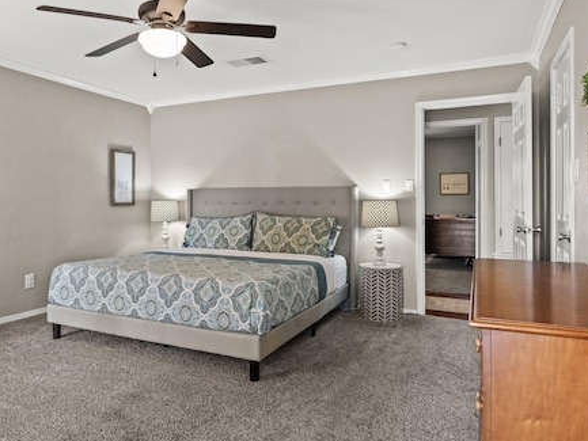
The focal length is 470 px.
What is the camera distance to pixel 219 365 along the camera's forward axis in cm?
322

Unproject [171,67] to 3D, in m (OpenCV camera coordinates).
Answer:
(-1.19, -1.49, 4.38)

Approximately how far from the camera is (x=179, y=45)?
8.70 ft

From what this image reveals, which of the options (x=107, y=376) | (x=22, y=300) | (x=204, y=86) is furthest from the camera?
(x=204, y=86)

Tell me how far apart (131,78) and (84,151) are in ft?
3.16

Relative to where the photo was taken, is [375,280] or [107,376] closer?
[107,376]

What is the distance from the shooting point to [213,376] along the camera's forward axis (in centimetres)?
303

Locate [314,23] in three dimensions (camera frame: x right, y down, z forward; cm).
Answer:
(15, -146, 341)

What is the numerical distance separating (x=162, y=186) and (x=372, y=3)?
3.72m

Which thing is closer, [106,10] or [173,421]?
[173,421]

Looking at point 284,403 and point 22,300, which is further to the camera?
point 22,300

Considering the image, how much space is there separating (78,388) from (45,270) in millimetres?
2180

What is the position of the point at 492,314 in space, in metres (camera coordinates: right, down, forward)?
(0.50, 0.24, 1.24)

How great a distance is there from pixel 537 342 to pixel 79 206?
15.5 feet

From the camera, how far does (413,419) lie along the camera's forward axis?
2511 millimetres

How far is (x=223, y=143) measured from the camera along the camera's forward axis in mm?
5547

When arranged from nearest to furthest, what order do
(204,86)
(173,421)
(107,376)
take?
1. (173,421)
2. (107,376)
3. (204,86)

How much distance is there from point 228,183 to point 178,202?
0.75 metres

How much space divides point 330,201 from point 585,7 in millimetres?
2928

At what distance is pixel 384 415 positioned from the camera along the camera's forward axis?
8.34ft

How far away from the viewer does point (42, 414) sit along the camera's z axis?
2.44 meters

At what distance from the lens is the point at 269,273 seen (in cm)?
339

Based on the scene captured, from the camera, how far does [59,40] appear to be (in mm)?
3566
